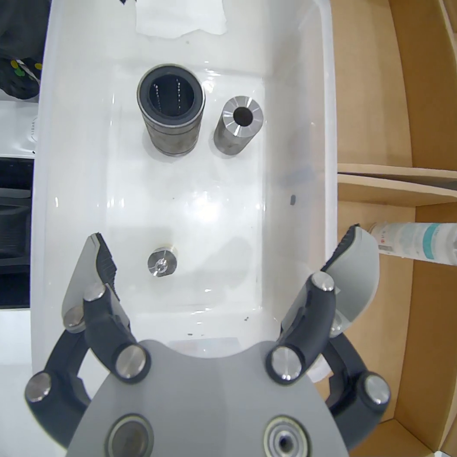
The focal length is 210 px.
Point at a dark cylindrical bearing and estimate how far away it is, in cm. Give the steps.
Pixel: (170, 94)
Edges: (143, 119), (205, 98)
Apparent span = √((205 - 143)² + (119 - 98)²) = 65 px
True span ≈ 4.9 cm
Depth = focal length × true span / apparent span = 210 × 4.9 / 65 = 15.8 cm
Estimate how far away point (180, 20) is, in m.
0.169
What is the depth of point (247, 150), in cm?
23.6
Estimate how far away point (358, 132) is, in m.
0.256
